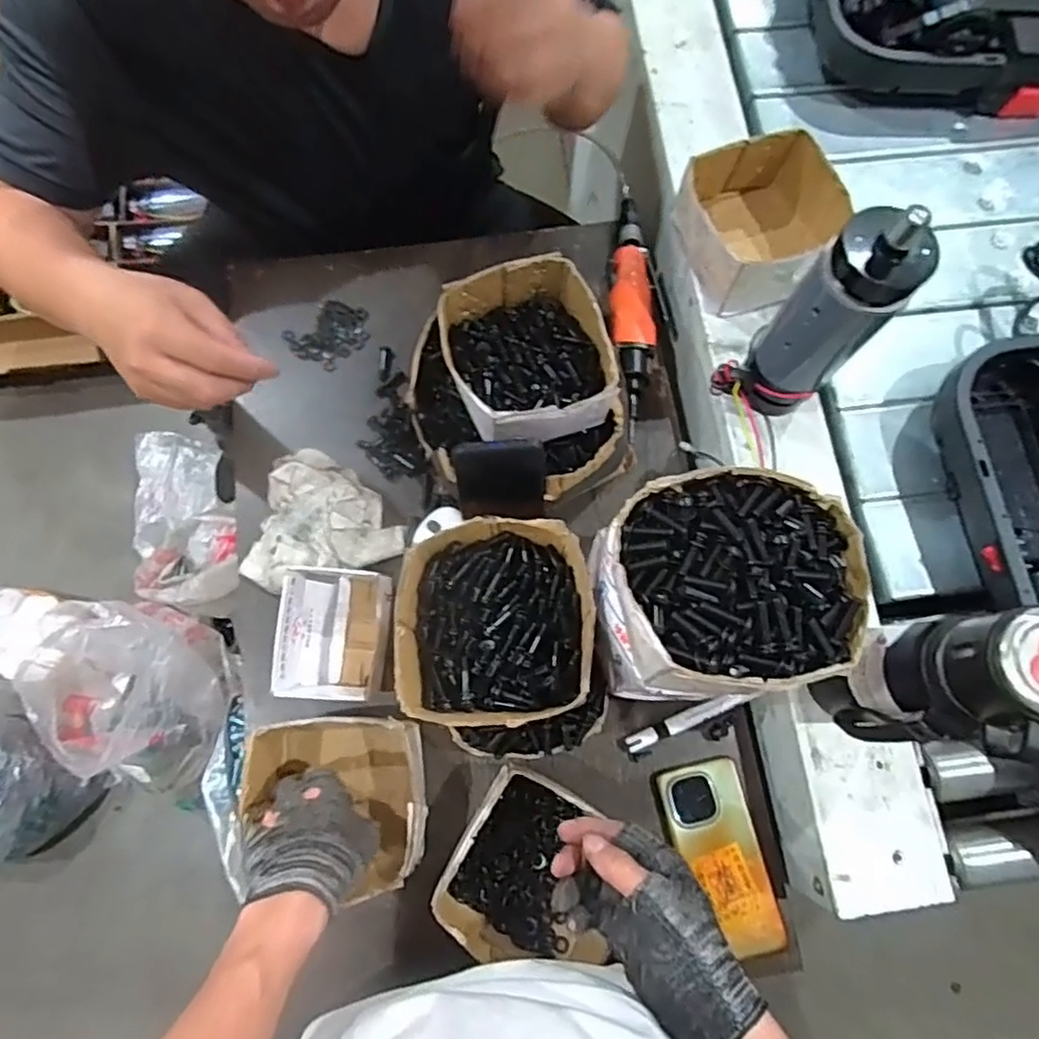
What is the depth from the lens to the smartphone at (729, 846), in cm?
59.2
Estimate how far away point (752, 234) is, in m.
0.62
